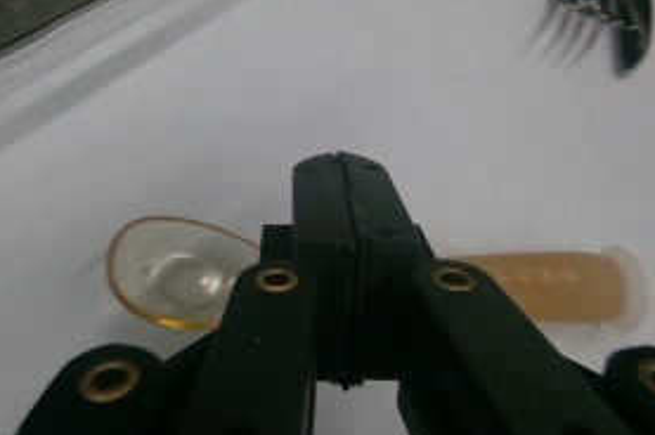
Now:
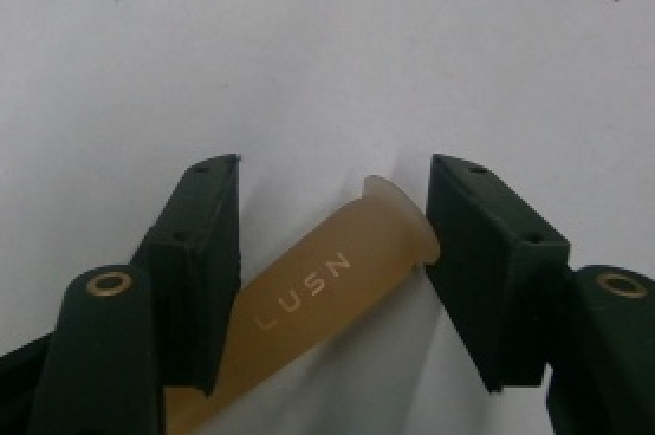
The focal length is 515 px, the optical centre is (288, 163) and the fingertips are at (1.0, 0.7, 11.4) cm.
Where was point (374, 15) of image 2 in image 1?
[632, 124]
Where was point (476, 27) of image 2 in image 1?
out of view
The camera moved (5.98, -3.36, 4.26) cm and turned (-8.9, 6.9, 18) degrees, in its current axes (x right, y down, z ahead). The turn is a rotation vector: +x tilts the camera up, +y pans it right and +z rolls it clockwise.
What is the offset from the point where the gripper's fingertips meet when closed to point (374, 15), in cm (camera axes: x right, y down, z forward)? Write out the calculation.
In image 1: (632, 124)
Lens distortion: small
With the camera's turn undone = (632, 124) rotated by (8.9, -6.9, -18) degrees = (521, -45)
Disparity in x = 521 - 374 = 147 px
Pixels from centre = 521 - 288 = 233 px
Depth = (focal length * move right - pixels from centre * move ahead) / disparity = (515 * 5.98 - 233 * 4.26) / 147 = (3079.7 - 992.58) / 147 = 2087.12 / 147 = 14.2 cm
Right of the camera = (x - centre x) * depth / focal length = (374 - 288) * 14.2 / 515 = 2.4 cm
Down from the camera = (y - centre y) * depth / focal length = (15 - 163) * 14.2 / 515 = -4.1 cm
Offset = (right, down, depth) - fingertips = (2.4, -4.1, 14.2) - (1.0, 0.7, 11.4) = (1.4, -4.8, 2.8) cm
Between the fingers? no
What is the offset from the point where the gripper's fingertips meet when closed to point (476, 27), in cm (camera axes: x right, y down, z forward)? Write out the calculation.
In image 1: out of view, so can't triangulate
Estimated depth ≈ 13.9 cm
Right of the camera = (x - centre x) * depth / focal length = (476 - 288) * 13.9 / 515 = 5.1 cm
Down from the camera = (y - centre y) * depth / focal length = (27 - 163) * 13.9 / 515 = -3.7 cm
Offset = (right, down, depth) - fingertips = (5.1, -3.7, 13.9) - (1.0, 0.7, 11.4) = (4.1, -4.4, 2.5) cm
Between the fingers? no
